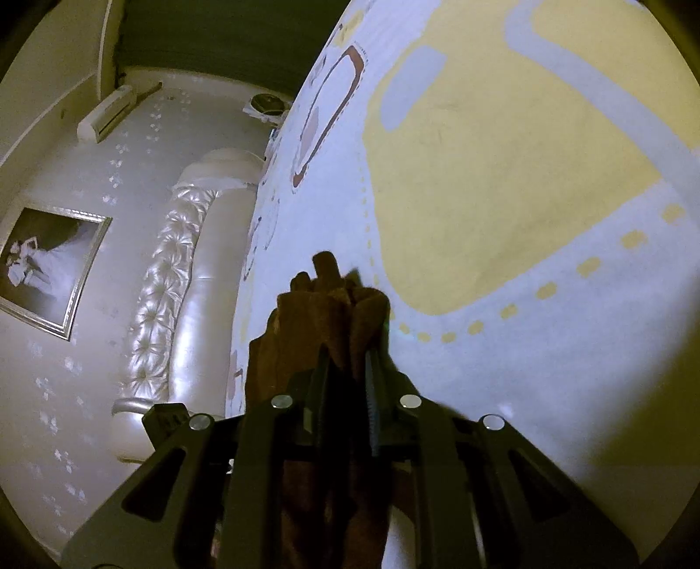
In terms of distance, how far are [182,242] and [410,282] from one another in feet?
4.609

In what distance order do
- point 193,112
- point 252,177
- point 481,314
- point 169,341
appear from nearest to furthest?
point 481,314, point 169,341, point 252,177, point 193,112

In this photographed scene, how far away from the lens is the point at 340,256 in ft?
0.586

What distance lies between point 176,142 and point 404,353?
2.334 m

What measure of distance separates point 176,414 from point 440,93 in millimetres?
408

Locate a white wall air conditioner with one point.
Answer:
(107, 114)

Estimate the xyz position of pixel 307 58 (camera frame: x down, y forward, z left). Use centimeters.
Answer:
(-165.8, 148.8, 31.2)

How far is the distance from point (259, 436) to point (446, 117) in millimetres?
140

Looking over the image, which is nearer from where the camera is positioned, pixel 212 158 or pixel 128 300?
pixel 128 300

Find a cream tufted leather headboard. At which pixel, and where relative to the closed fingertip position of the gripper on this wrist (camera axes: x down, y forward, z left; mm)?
[174, 288], offset (-1, 942, 815)

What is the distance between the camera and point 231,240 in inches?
48.40

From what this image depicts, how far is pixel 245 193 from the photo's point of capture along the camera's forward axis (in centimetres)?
135.6

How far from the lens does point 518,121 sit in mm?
63

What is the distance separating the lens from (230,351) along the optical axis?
3.298ft

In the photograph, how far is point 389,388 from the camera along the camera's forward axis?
0.283 feet

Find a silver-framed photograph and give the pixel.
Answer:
(47, 267)

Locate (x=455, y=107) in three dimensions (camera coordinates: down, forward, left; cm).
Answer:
(-7.7, 9.5, -4.7)

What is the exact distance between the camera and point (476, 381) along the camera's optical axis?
6.9 cm

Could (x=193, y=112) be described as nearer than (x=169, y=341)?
No

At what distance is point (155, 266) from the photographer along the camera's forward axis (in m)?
1.108
